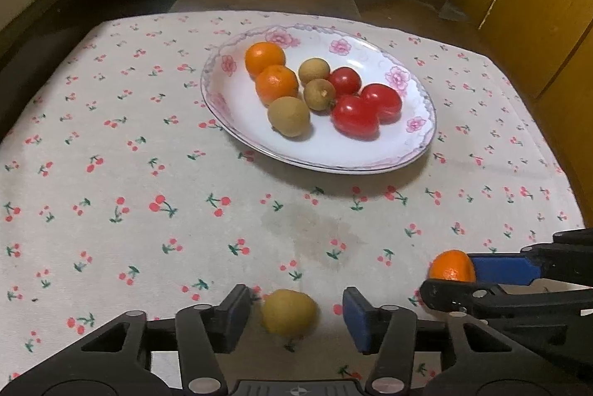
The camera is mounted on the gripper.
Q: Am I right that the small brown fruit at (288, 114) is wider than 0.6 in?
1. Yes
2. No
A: 1
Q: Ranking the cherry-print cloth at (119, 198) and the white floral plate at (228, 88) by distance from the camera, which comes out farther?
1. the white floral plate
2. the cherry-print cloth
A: 1
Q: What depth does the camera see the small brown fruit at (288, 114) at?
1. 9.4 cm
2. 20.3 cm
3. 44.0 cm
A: 2
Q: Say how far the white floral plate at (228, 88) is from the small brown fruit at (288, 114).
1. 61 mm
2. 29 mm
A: 1
